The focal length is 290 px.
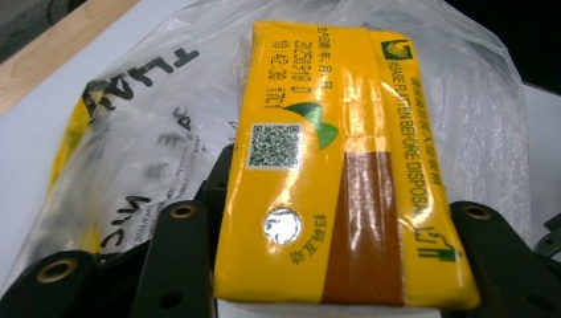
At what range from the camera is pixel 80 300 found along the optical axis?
5.5 centimetres

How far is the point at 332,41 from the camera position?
9.1 cm

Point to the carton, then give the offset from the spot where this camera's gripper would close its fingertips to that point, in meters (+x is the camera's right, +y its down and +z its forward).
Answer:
(331, 179), offset (0.003, 0.003, -0.041)

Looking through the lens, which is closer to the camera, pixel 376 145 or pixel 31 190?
pixel 376 145

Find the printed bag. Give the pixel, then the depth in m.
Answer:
(131, 133), 0.197 m

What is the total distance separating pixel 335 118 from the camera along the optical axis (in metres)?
0.078

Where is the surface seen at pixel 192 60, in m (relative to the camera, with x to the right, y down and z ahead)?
(-0.062, -0.069, 0.201)

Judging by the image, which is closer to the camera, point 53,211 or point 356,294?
point 356,294

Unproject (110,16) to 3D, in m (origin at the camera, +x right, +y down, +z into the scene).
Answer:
(-0.174, -0.146, 0.291)

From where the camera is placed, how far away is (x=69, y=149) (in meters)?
0.164

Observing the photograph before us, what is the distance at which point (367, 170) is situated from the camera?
0.237ft

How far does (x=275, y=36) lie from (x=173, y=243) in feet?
0.222

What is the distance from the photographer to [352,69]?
8.6 centimetres

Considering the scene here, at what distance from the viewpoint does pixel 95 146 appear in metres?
0.172

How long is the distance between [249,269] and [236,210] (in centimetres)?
1.4

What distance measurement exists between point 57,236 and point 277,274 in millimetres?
131

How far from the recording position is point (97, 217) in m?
0.172

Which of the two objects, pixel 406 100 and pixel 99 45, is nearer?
pixel 406 100

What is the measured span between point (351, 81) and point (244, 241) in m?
0.054
